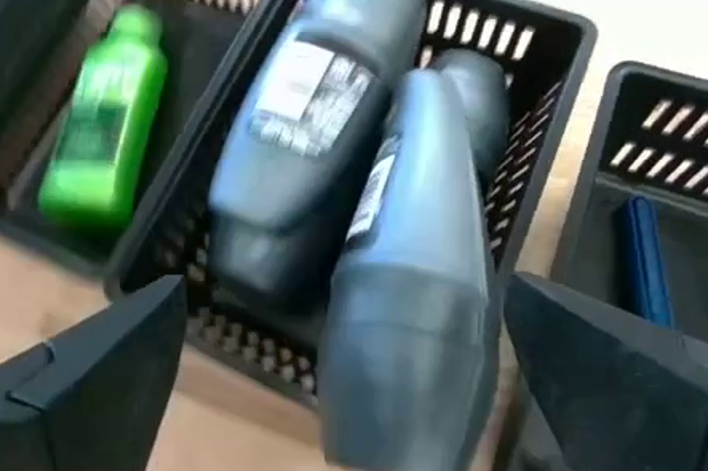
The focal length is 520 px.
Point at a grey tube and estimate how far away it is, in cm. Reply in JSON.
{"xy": [416, 264], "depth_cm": 12.1}
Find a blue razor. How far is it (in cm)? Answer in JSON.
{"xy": [644, 256], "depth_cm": 18.9}
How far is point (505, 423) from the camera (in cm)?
18.7
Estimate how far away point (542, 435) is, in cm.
18.4
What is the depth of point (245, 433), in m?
0.197
